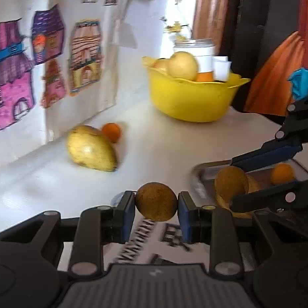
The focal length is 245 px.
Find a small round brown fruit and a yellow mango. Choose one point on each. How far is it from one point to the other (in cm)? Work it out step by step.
Small round brown fruit: pixel (156, 202), depth ≈ 15.3 cm
Yellow mango: pixel (92, 147), depth ≈ 29.3 cm
Gap in the image plane ≈ 8.3 cm
Depth gap = 29.3 - 15.3 = 14.0 cm
Straight-line distance = sqrt(gap in the image plane^2 + depth gap^2) = sqrt(8.3^2 + 14.0^2) = 16.3 cm
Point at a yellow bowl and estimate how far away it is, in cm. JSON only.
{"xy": [192, 100], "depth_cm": 43.0}
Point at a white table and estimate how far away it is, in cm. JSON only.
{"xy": [153, 140], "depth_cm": 40.0}
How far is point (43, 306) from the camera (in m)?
0.041
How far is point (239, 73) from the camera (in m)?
0.776
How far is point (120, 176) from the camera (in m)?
0.309
